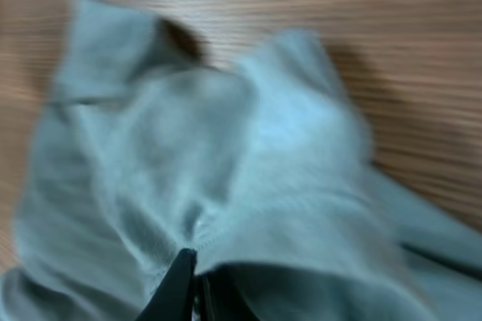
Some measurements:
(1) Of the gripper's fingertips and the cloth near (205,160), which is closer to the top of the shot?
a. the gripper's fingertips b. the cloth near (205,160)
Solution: b
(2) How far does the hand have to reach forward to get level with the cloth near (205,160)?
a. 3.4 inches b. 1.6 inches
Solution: b
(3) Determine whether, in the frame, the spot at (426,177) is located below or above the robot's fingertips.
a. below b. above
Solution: b
